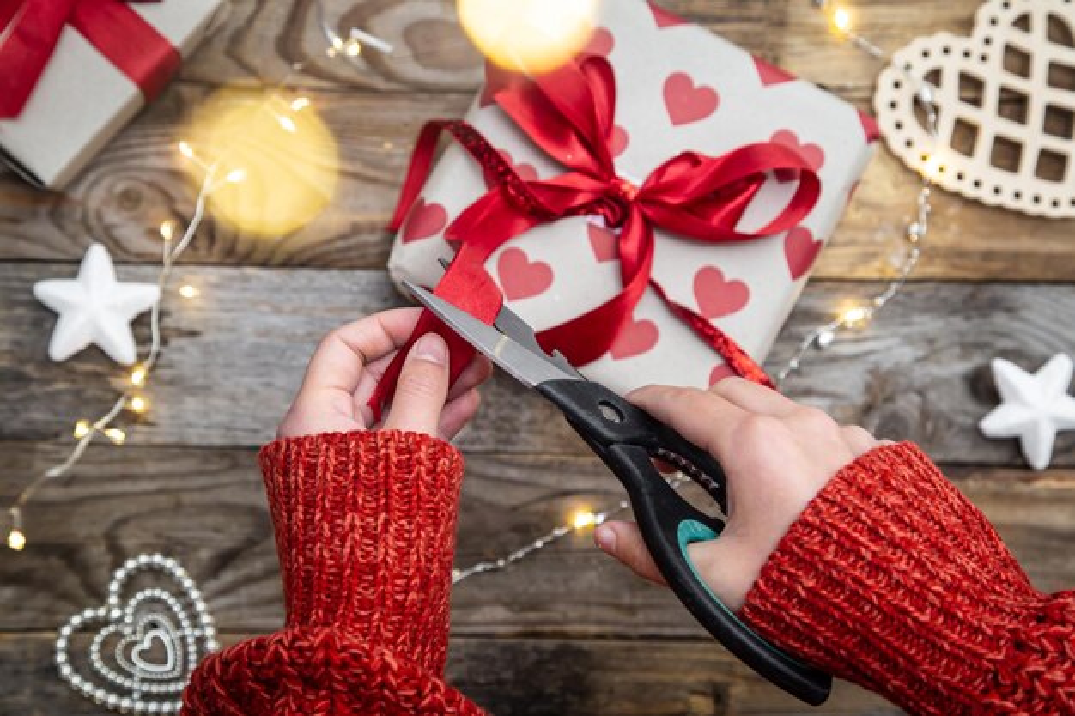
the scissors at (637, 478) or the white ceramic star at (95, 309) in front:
The scissors
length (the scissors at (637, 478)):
22.5 centimeters
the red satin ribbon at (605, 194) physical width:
18.2 centimeters
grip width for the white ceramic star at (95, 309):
5.5 centimeters
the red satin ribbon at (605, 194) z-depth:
73.3 centimeters
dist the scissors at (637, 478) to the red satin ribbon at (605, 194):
17.2 centimeters
